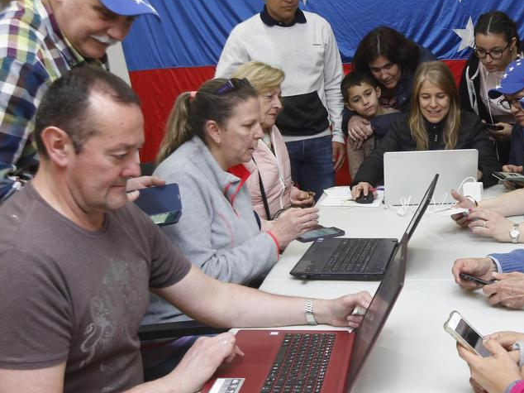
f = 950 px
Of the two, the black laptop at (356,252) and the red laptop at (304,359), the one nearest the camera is the red laptop.
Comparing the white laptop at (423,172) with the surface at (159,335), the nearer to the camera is the surface at (159,335).
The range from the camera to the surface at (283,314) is 2.11 m.
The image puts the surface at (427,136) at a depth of 3.69 m.
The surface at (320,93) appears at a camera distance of 4.20 m.
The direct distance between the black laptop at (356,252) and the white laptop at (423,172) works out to 0.62 m.
